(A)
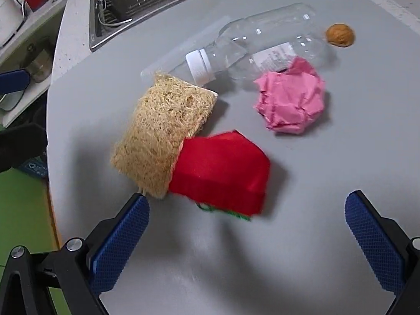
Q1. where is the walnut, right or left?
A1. right

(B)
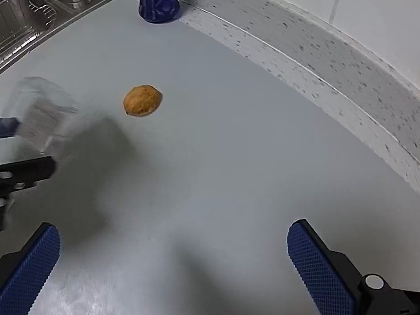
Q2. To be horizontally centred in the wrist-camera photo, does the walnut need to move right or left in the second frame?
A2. right

